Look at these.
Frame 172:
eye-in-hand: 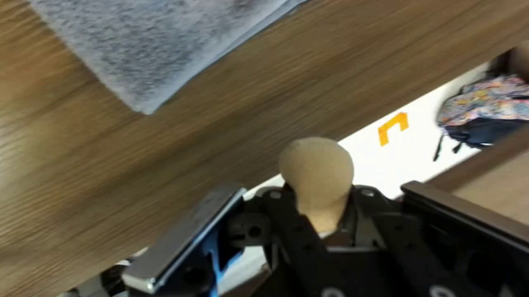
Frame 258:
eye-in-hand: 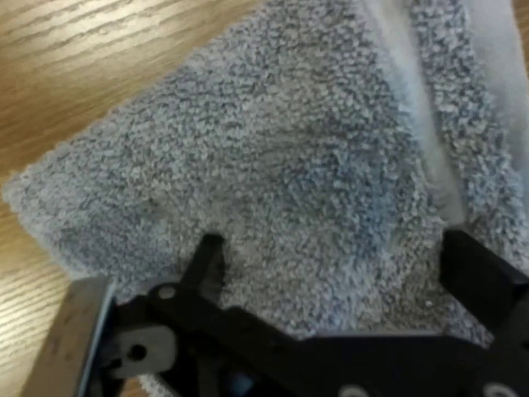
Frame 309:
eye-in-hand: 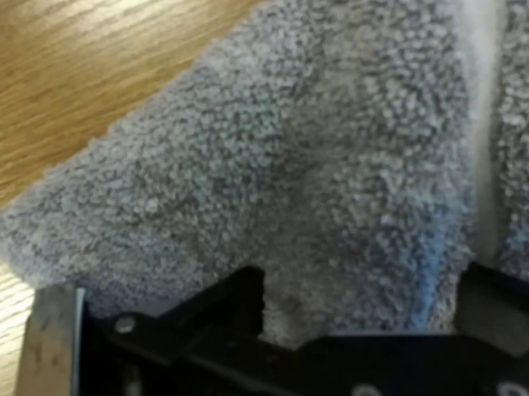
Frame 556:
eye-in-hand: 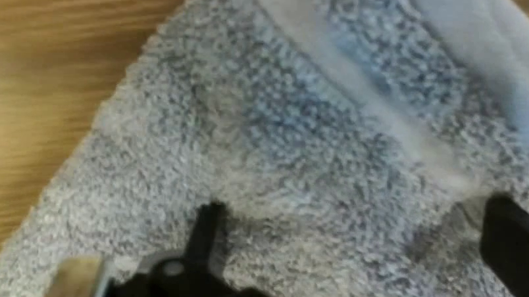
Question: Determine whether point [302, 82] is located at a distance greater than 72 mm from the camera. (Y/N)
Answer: Y

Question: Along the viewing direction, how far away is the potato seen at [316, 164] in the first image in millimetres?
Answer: 145

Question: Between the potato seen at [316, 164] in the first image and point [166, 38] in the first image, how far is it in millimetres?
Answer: 115

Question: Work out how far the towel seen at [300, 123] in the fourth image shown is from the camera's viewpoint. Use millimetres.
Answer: 138

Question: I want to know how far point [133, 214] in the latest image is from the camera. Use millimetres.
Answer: 148

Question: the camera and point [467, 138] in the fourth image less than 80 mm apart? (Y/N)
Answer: N

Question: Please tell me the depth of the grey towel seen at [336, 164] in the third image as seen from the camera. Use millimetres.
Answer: 118

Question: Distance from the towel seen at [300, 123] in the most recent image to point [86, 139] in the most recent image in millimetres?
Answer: 63

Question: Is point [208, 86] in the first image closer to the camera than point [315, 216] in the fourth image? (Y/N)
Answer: N

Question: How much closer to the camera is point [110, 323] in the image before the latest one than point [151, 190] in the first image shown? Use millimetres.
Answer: 146

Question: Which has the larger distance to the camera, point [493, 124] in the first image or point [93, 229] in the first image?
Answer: point [493, 124] in the first image

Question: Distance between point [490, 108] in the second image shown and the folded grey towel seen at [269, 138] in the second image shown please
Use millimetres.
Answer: 77

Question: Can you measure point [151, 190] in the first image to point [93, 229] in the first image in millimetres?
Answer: 57

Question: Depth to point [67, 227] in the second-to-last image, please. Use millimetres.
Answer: 124

